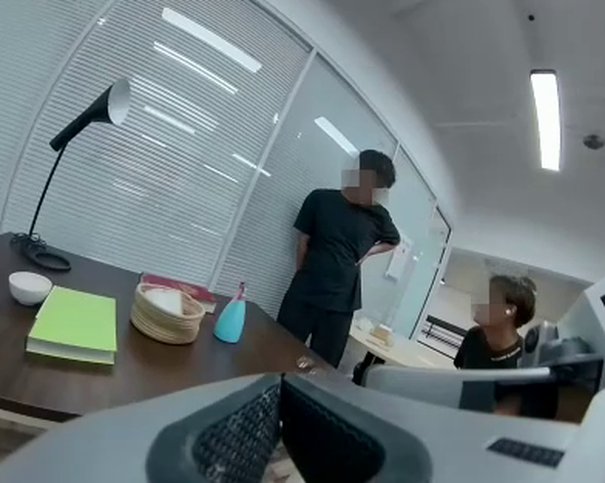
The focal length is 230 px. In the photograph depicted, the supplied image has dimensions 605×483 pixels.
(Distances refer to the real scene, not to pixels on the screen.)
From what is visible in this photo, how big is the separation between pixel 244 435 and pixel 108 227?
1.14 m

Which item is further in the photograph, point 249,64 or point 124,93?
point 249,64

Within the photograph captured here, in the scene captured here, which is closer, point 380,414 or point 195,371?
point 380,414

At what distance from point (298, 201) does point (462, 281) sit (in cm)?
327.0

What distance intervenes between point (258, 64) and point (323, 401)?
5.000ft

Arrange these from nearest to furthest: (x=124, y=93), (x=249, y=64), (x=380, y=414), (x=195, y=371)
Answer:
(x=380, y=414) → (x=195, y=371) → (x=124, y=93) → (x=249, y=64)

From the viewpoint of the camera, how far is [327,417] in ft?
0.23

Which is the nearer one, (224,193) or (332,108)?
(224,193)

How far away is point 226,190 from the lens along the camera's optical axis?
115.9 centimetres

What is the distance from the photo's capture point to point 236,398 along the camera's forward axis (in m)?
0.07

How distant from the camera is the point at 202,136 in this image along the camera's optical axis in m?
1.04

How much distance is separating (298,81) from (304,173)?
22.94 inches

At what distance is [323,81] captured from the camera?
1.43 metres

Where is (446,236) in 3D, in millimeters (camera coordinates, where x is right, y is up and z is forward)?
(2188, 99, 3285)

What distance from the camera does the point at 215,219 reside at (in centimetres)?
114.6

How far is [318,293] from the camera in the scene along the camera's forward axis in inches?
48.32

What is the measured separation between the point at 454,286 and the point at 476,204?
1.34 m

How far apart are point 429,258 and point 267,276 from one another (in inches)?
99.09

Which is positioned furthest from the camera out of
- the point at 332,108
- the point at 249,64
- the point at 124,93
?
the point at 332,108

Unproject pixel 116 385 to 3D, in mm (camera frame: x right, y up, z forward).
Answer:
(-298, -229, 265)

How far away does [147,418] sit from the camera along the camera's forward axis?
0.05 m

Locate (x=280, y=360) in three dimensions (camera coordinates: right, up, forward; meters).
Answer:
(-0.063, -0.357, 0.641)

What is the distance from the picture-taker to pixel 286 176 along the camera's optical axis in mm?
1373
